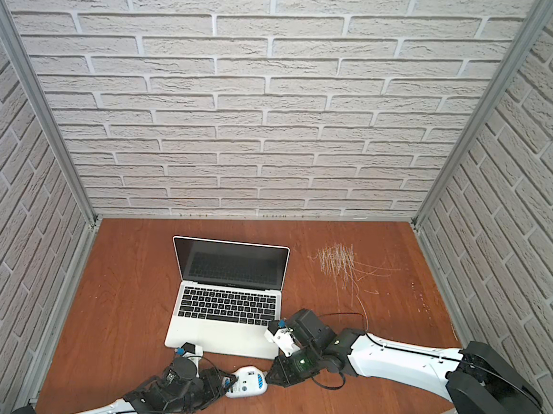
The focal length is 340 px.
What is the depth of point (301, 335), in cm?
71.0
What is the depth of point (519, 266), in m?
0.822
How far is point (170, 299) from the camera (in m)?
1.026
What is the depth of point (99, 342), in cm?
93.8
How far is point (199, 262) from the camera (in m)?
1.091
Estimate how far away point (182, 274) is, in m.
1.031
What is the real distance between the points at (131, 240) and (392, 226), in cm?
91.5
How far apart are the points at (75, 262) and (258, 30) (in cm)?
88.5
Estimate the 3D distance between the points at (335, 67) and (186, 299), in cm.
73.9
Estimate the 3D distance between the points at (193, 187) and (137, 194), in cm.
20.0
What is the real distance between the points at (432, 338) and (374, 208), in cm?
49.1
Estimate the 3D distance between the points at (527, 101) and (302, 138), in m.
0.534
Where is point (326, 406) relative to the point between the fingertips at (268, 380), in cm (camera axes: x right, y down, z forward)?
14.1, 6.3, 0.2
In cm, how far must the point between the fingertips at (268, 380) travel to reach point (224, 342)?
16.4
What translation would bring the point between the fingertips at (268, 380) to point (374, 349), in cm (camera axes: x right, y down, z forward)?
15.9, -14.7, -24.9
